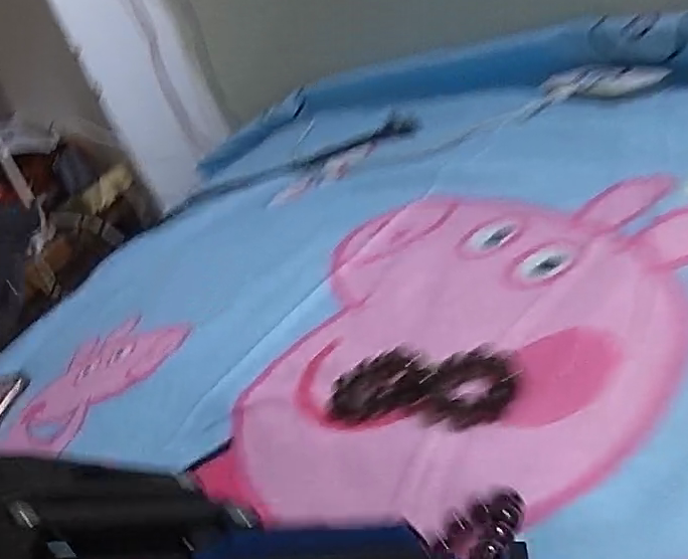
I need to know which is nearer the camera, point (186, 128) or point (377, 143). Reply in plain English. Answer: The nearer one is point (377, 143).
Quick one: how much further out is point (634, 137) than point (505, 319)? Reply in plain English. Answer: Looks like 96 mm.
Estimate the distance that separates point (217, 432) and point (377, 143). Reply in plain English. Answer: ~330 mm
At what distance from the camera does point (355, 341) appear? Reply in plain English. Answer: It's about 269 mm away.
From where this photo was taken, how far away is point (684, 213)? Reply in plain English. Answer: Maybe 240 mm.
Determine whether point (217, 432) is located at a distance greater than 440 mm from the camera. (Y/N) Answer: N
